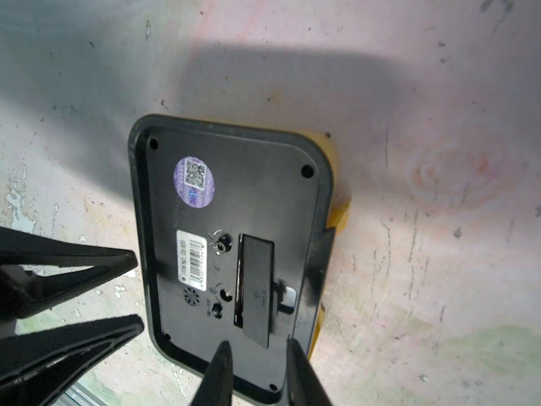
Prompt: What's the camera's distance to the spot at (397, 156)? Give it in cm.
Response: 12.1cm

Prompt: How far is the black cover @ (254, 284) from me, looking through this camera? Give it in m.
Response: 0.123m

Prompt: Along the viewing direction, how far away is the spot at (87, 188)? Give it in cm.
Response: 19.5cm

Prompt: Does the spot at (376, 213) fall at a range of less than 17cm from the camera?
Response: Yes

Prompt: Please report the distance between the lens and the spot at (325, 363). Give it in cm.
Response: 16.7cm

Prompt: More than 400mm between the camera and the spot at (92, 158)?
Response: No

